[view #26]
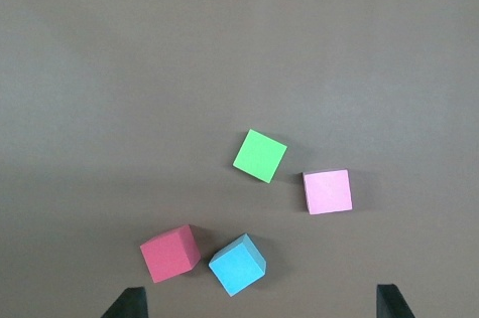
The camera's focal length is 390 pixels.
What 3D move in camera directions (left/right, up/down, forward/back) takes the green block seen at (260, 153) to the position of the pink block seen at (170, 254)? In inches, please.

5.2 inches left; 5.8 inches down; 0.1 inches forward

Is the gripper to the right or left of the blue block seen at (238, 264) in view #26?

Right

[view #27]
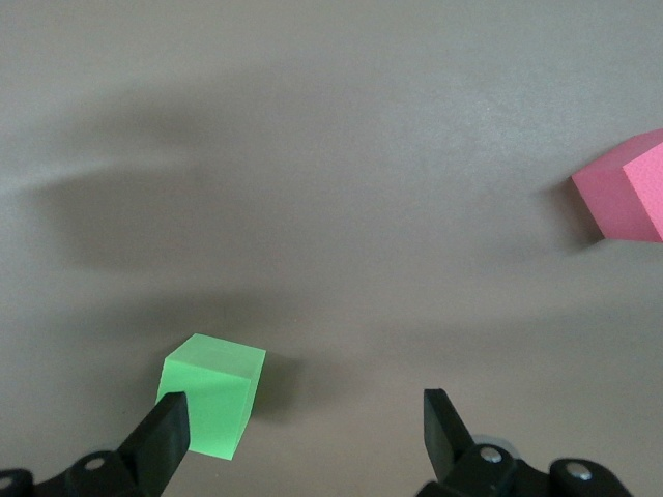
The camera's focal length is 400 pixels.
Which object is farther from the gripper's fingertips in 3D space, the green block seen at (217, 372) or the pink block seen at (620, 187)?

The pink block

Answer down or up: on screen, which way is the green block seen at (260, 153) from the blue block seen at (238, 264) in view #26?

Up

